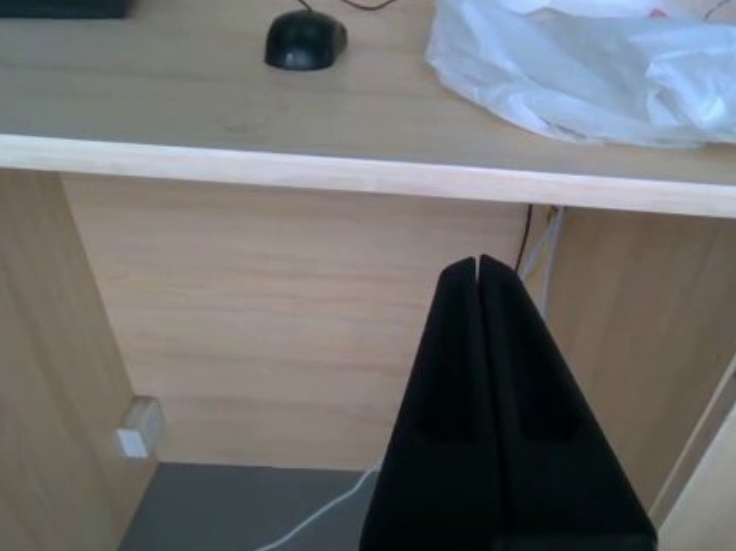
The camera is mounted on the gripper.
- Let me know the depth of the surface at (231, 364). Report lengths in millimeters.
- Around 1088 mm.
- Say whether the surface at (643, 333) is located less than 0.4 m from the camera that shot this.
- No.
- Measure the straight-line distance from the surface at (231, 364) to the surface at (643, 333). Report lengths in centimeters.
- Straight line: 78.2 cm.
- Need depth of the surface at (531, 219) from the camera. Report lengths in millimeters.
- It's roughly 853 mm from the lens.
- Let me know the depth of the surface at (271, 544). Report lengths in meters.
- The camera is 1.107 m from the surface at (271, 544).
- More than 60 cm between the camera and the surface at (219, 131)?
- No.
